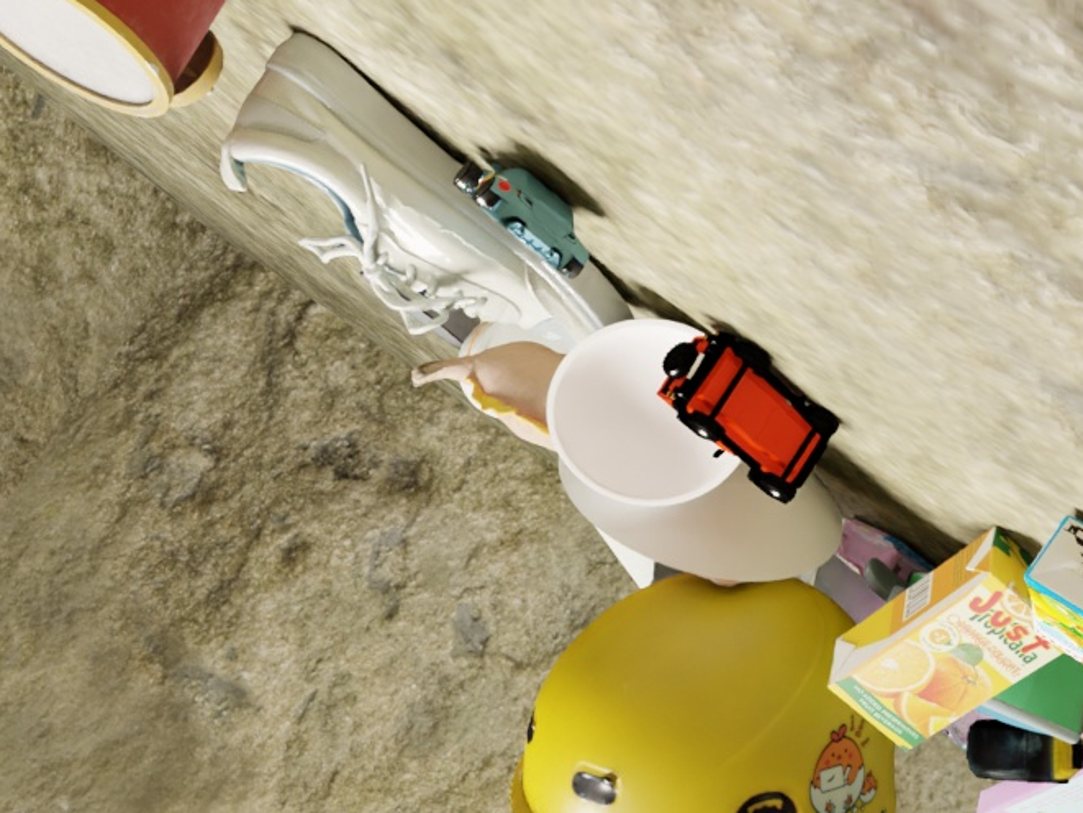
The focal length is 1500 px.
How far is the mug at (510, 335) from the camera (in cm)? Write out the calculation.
Endpoints: (469, 402), (553, 323)
Physical size: about 8.8 cm
Size in the image = sqrt((553 - 469)^2 + (402 - 323)^2) = 115 px
Distance from the camera = focal length * physical size / size in the image = 1500 * 8.8 / 115 = 114.8 cm
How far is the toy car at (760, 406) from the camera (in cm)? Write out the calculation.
Endpoints: (671, 348), (815, 467)
Physical size: about 9.5 cm
Size in the image = sqrt((815 - 671)^2 + (467 - 348)^2) = 187 px
Distance from the camera = focal length * physical size / size in the image = 1500 * 9.5 / 187 = 76.2 cm
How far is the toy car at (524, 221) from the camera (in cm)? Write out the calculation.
Endpoints: (467, 162), (588, 264)
Physical size: about 7.5 cm
Size in the image = sqrt((588 - 467)^2 + (264 - 162)^2) = 158 px
Distance from the camera = focal length * physical size / size in the image = 1500 * 7.5 / 158 = 71.2 cm
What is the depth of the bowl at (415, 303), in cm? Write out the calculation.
Endpoints: (364, 265), (476, 303)
Physical size: about 9.9 cm
Size in the image = sqrt((476 - 364)^2 + (303 - 265)^2) = 118 px
Distance from the camera = focal length * physical size / size in the image = 1500 * 9.9 / 118 = 125.8 cm
